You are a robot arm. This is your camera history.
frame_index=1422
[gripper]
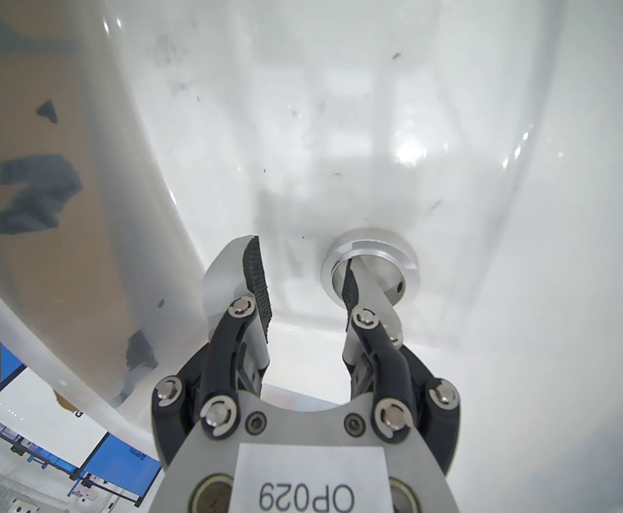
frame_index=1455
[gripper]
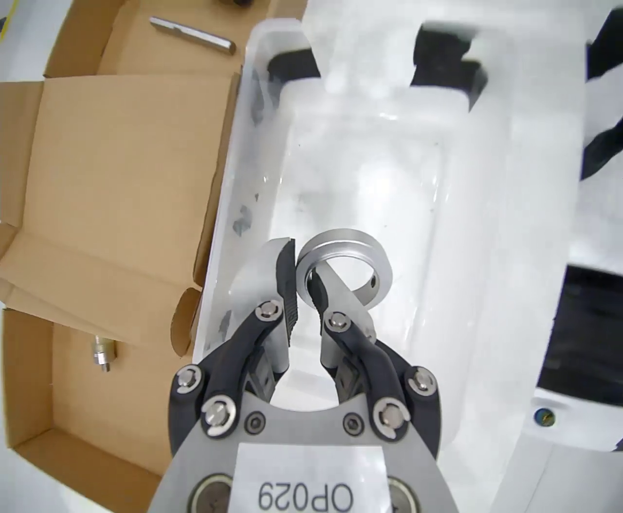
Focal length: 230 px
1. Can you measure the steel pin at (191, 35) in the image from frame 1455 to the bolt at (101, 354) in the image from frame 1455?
Approx. 443 millimeters.
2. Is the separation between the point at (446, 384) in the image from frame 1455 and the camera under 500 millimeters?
Yep.
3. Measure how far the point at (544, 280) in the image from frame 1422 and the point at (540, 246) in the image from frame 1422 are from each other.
Approx. 20 millimeters.
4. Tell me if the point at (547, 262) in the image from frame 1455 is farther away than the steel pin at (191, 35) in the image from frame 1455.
Nope.
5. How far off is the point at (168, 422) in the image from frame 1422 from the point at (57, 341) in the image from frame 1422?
Approx. 80 millimeters.
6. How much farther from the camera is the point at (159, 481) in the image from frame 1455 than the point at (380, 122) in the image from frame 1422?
195 millimeters.
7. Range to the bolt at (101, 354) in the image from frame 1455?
Approx. 287 millimeters.
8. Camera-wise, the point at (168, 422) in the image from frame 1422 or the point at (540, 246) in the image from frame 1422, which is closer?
The point at (168, 422) in the image from frame 1422.
